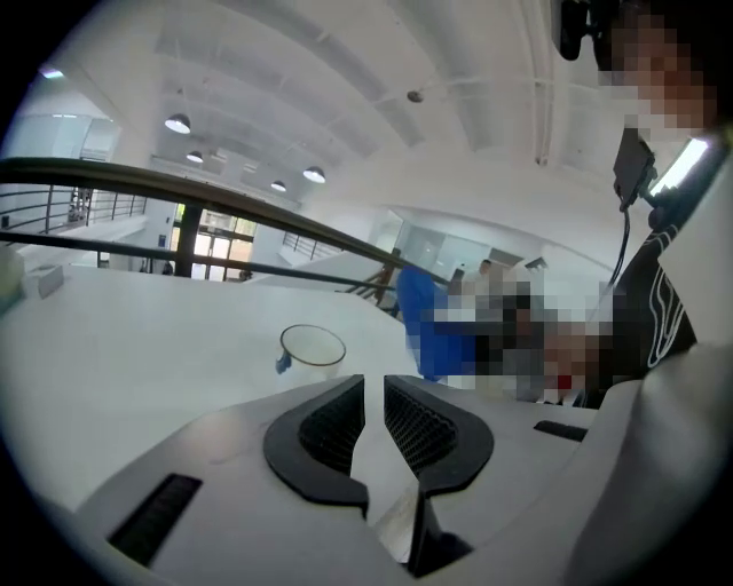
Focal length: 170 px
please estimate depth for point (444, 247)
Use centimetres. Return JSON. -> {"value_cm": 486.5}
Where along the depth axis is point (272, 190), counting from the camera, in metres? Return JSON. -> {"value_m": 5.776}
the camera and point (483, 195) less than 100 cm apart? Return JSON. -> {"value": false}
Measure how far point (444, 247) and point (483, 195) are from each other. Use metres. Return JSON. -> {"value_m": 2.319}
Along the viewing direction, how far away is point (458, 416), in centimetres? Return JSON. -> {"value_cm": 5.8}
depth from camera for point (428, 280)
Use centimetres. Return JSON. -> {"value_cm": 21.8}
